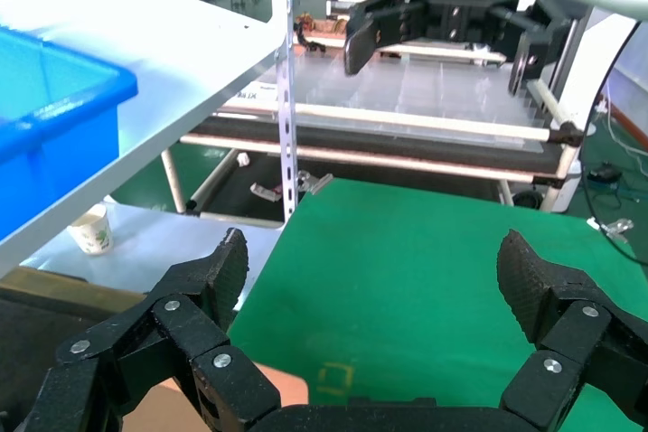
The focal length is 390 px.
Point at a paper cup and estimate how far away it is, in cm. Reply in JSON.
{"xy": [89, 232], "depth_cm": 74.1}
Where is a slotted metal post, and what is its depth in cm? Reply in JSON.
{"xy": [284, 54], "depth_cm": 56.4}
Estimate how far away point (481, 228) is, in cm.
69.7
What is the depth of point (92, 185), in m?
0.261
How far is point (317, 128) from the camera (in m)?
1.060
